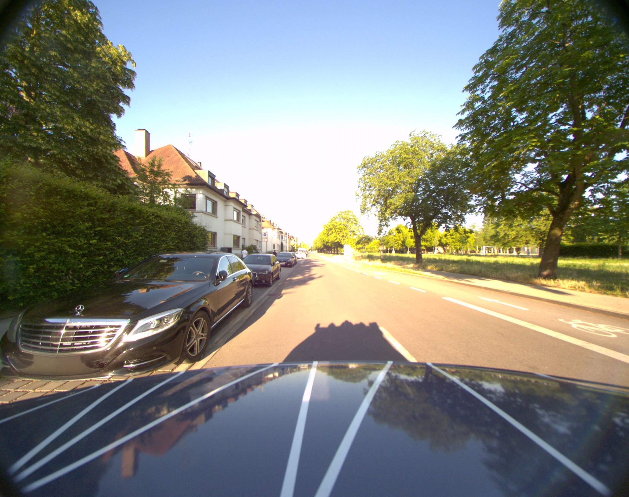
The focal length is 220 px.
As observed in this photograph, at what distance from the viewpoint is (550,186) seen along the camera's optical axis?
947 centimetres

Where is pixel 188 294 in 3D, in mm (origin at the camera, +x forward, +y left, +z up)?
(3551, 2052, -700)

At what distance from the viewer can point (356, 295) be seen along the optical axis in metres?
8.03

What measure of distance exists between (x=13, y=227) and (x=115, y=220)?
7.88 feet

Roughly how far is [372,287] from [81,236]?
9.43m

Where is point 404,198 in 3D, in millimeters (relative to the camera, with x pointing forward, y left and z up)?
(15524, -6258, 3701)

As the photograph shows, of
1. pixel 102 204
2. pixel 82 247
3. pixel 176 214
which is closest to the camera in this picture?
pixel 82 247

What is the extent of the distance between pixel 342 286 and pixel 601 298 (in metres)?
7.94

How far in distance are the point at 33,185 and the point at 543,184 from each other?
16926 millimetres

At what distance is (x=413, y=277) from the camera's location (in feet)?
40.6

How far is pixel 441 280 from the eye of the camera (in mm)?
10351

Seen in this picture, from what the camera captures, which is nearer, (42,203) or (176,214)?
(42,203)

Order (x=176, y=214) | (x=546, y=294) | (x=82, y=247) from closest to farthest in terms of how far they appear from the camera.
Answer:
1. (x=82, y=247)
2. (x=546, y=294)
3. (x=176, y=214)

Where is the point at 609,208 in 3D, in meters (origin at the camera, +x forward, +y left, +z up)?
(8.83, -11.75, 1.69)

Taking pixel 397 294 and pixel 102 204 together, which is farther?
pixel 397 294

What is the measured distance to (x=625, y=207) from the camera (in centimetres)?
848

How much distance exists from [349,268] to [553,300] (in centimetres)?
1444

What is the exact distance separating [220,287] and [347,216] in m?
53.2

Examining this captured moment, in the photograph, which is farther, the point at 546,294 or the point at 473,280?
the point at 473,280

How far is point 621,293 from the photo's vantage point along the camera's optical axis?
6.58 m

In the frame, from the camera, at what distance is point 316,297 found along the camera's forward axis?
26.3 ft

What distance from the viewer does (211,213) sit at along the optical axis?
67.7 ft

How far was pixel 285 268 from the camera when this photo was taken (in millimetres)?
20411
